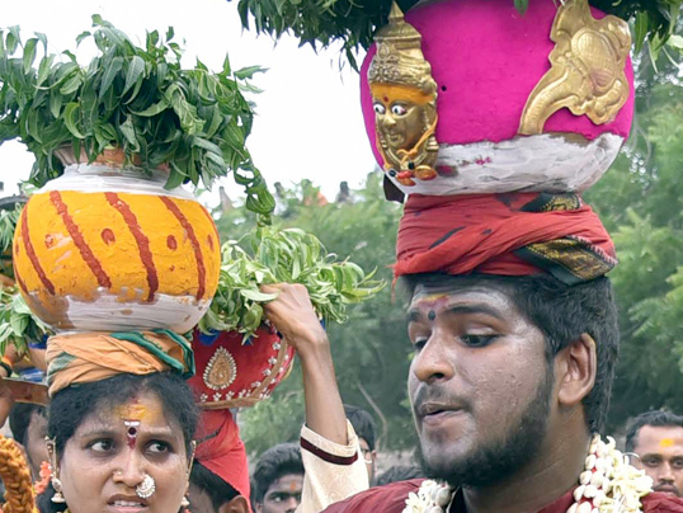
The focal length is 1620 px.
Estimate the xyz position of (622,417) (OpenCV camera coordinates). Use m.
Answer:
(3.45, 1.97, 19.71)

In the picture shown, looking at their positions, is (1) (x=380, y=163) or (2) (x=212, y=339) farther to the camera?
(2) (x=212, y=339)

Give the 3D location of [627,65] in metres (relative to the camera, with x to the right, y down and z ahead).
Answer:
(0.57, -0.38, 3.24)

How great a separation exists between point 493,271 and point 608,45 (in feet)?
1.72

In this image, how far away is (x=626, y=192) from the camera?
18.8 meters

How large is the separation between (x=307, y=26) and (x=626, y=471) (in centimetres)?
116

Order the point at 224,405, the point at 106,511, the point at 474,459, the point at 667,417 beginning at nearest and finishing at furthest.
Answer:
1. the point at 474,459
2. the point at 106,511
3. the point at 224,405
4. the point at 667,417

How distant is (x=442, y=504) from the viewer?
3.19 meters

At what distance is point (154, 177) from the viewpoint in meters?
4.00

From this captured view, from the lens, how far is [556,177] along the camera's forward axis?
314 centimetres

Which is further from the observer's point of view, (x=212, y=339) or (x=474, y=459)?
(x=212, y=339)

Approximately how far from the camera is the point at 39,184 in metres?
4.29

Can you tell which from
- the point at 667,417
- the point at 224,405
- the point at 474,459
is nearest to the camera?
the point at 474,459

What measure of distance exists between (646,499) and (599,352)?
12.4 inches

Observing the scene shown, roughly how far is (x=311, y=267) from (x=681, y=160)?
483 inches

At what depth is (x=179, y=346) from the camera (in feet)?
13.5

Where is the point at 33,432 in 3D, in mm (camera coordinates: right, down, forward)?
(-1015, 580, 5336)

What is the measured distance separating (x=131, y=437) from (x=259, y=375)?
34.2 inches

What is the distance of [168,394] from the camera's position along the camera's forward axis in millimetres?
3998

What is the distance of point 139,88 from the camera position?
3968 mm

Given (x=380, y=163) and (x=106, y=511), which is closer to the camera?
(x=380, y=163)

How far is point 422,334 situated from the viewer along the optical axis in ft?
10.3

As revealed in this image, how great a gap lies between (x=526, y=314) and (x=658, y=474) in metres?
4.67
